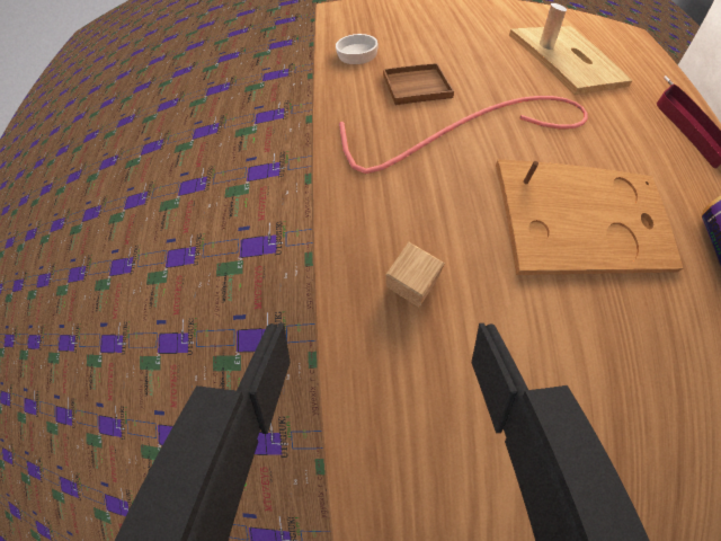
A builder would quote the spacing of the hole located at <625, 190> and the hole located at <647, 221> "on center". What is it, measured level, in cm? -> 3.7
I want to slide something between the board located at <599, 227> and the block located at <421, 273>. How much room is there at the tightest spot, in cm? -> 6.2
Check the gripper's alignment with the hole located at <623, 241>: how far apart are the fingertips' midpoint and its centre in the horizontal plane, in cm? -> 23.5
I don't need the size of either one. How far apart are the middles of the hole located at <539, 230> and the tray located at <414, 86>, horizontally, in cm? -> 20.5
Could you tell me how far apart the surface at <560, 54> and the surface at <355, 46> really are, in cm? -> 27.4
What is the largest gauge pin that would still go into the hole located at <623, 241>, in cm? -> 3.9
